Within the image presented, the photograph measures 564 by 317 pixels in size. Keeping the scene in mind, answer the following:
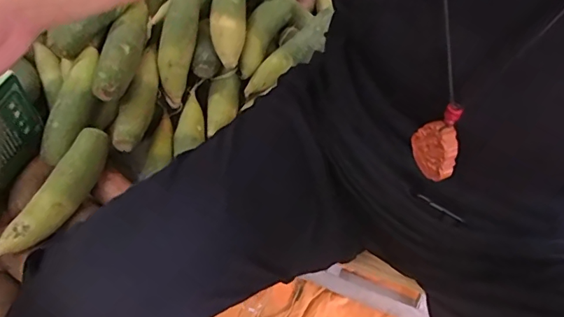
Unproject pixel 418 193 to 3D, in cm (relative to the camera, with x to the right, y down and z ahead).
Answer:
(10.4, 2.7, 35.3)

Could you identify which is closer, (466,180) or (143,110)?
(466,180)

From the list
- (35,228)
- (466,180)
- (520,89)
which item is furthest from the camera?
(35,228)

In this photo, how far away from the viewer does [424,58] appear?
10.75 inches

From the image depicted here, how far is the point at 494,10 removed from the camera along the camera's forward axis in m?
0.22

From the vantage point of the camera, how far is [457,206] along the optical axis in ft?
1.10

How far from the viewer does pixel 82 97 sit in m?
0.77

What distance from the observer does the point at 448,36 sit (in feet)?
0.80

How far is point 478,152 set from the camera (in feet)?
0.89

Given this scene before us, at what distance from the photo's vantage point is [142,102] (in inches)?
31.21

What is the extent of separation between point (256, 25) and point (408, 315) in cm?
56.3

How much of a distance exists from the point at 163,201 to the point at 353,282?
1.491 ft

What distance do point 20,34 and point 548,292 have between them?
0.45m

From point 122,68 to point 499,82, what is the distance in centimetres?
65.1

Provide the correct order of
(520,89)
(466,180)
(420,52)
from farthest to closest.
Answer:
(466,180) → (420,52) → (520,89)

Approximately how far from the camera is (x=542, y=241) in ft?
1.10

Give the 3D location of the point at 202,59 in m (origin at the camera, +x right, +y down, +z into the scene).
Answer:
(-0.139, -0.175, 0.842)

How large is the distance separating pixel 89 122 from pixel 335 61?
0.54 metres

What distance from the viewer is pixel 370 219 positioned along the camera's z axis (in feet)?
1.33

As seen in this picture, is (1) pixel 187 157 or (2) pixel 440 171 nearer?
(2) pixel 440 171

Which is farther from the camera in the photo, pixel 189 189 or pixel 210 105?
pixel 210 105

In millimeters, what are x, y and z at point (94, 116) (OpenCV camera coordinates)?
(-312, -70, 802)
